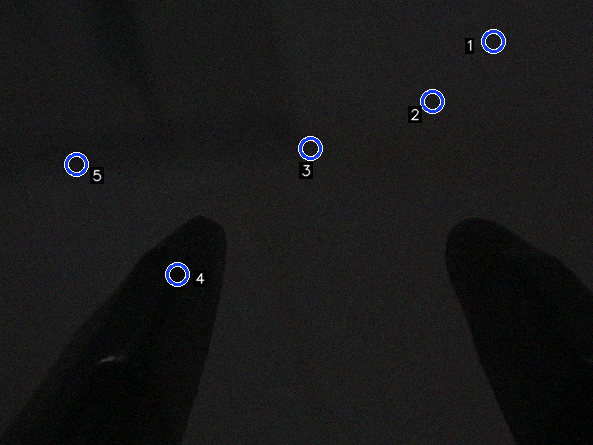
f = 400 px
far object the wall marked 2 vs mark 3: mark 3
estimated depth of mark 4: 7.1 cm
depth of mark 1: 14.3 cm
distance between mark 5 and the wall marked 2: 19.7 cm
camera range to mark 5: 23.4 cm
